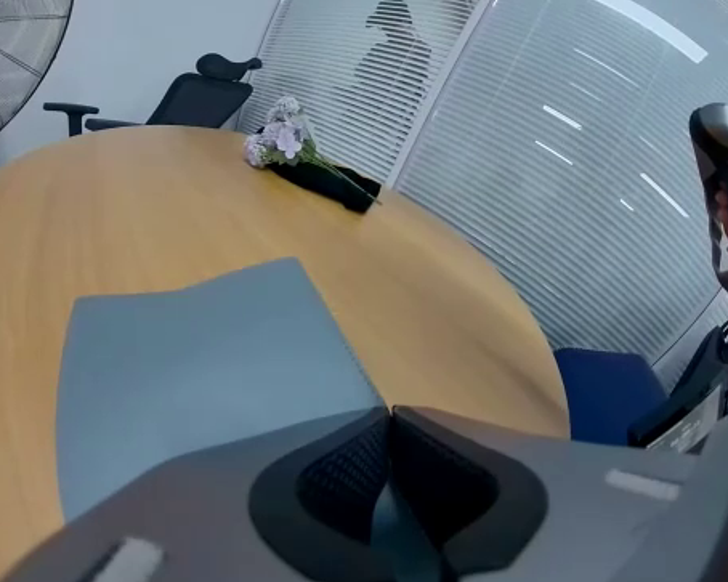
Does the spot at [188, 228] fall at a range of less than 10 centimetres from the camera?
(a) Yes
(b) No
(b) No
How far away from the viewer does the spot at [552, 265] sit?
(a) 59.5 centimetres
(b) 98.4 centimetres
(a) 59.5 centimetres
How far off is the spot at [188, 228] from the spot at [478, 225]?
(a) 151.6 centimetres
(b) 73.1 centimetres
(b) 73.1 centimetres
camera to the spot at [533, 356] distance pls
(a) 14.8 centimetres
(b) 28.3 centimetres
(b) 28.3 centimetres
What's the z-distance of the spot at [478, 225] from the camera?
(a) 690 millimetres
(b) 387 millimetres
(a) 690 millimetres
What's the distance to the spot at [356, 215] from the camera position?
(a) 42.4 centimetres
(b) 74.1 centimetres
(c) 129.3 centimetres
(a) 42.4 centimetres
